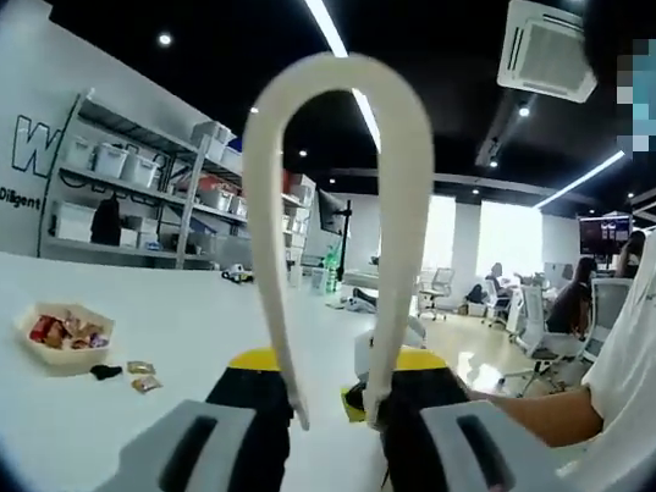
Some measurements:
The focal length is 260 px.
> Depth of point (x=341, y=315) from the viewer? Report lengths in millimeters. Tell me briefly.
Along the camera's viewing axis, point (x=341, y=315) is 926 mm out.
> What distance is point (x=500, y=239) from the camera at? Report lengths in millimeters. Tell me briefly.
The camera sees point (x=500, y=239) at a depth of 4795 mm.
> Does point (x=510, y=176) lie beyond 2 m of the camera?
Yes.
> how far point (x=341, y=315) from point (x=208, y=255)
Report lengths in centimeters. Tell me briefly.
The straight-line distance between point (x=341, y=315) and point (x=208, y=255) is 219.9 cm.
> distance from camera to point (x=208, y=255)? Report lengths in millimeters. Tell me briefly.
In this image, the depth of point (x=208, y=255) is roughly 2639 mm.
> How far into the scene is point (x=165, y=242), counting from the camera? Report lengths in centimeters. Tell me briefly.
In camera coordinates, point (x=165, y=242) has a depth of 258.1 cm.
